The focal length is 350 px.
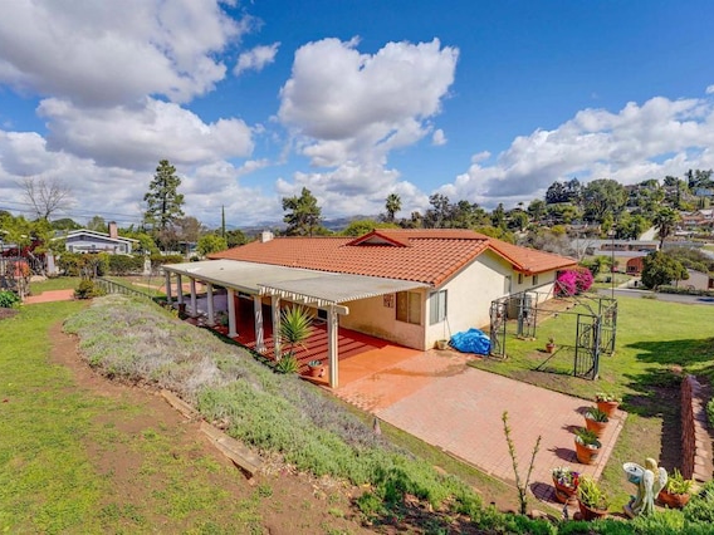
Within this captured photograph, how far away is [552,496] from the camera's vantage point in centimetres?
641

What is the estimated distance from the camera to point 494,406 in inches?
384

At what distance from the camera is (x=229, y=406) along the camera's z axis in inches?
255

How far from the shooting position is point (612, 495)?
255 inches

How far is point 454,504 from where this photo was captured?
5.36 m

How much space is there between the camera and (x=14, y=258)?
2541cm

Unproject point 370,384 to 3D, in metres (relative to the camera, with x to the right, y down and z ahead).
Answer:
(0.42, 3.72, 11.22)

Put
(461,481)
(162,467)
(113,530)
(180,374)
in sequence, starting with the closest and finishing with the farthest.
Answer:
(113,530) → (162,467) → (461,481) → (180,374)

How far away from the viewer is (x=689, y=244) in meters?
59.4

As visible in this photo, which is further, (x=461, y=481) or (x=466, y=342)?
(x=466, y=342)

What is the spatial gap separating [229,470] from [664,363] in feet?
47.3

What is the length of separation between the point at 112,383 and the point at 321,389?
5.38m

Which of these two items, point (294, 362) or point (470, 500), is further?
point (294, 362)

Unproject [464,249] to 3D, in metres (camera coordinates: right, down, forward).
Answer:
(4.85, -0.81, 16.00)

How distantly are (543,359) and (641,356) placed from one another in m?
3.81

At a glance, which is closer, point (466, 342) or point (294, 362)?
point (294, 362)

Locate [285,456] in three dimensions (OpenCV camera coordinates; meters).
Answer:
(-1.08, 2.88, 5.40)

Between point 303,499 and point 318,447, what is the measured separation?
3.27ft

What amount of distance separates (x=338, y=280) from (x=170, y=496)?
10531 mm

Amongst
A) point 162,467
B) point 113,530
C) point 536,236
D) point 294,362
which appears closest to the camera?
point 113,530

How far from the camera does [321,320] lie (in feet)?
59.1

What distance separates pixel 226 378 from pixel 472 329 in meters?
10.3

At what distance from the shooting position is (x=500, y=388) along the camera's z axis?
10.8 m
